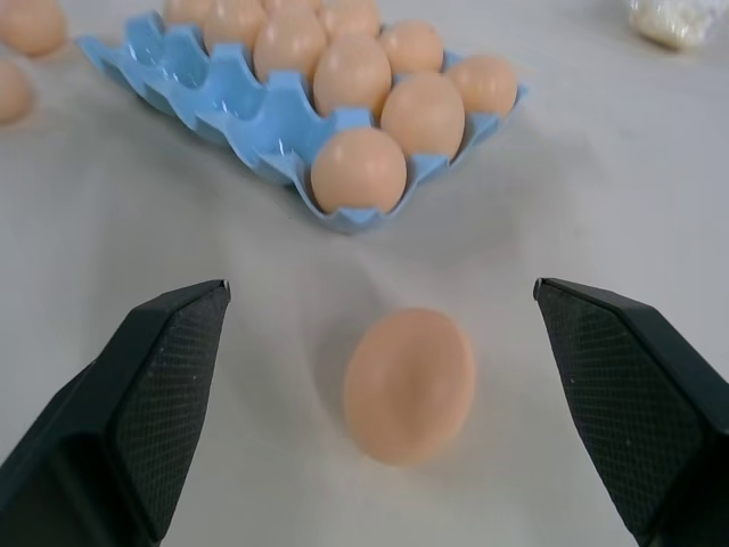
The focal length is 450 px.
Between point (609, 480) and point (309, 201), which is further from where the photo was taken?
point (309, 201)

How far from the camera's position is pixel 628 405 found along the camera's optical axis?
2.76 inches

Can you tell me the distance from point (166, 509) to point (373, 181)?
5.86 inches

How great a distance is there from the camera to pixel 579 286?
94 mm

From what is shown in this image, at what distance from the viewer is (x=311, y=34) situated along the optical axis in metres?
0.256

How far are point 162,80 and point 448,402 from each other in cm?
22.6

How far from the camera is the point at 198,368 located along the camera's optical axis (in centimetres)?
8.5

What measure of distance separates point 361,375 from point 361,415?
13 mm

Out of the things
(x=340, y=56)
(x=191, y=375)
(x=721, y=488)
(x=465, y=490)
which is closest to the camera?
(x=721, y=488)

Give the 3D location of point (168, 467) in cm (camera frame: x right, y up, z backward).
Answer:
(-3.0, -3.1, -7.0)

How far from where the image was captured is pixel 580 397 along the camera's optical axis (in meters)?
0.084

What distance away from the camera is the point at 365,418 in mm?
144

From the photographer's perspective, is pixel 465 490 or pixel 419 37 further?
pixel 419 37

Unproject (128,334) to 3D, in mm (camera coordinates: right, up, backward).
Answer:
(-36, -10, -70)

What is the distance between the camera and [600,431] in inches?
3.03

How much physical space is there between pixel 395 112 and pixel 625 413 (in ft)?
0.601

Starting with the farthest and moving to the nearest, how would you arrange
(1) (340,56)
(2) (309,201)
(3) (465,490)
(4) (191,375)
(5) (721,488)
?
(1) (340,56) > (2) (309,201) > (3) (465,490) > (4) (191,375) > (5) (721,488)

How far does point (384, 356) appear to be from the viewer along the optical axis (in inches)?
5.78

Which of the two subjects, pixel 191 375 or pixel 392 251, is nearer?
pixel 191 375

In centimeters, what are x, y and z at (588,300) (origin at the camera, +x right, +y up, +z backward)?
(4.3, -0.5, -8.4)

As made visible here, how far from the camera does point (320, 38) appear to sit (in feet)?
0.851

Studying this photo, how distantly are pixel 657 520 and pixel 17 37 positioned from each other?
0.420 meters
